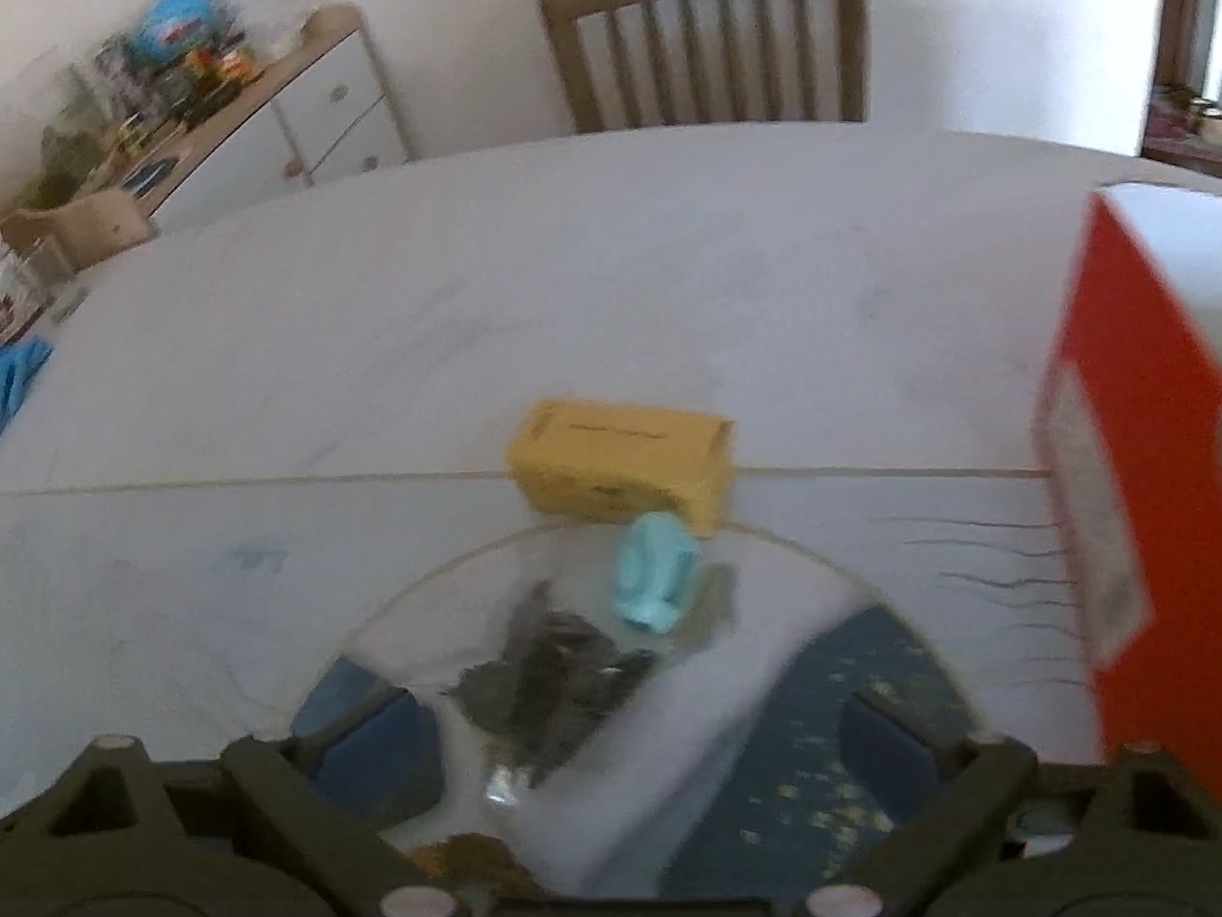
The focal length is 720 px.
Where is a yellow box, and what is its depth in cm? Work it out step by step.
Location: (621, 465)
Edges: (611, 521), (629, 405)
Span in pixels = √((629 − 611)² + (521 − 405)²) = 117 px
Actual span ≈ 4.1 cm
Depth = focal length × actual span ÷ span in pixels = 720 × 4.1 ÷ 117 = 25.2 cm
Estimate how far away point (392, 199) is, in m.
0.46
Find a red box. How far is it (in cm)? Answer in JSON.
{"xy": [1203, 567], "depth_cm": 13.1}
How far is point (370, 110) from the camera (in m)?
0.98
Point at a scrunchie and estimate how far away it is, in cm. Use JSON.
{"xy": [466, 863], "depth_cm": 19.3}
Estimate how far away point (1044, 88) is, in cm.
87.8
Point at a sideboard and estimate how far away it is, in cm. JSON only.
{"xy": [263, 121], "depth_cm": 73.8}
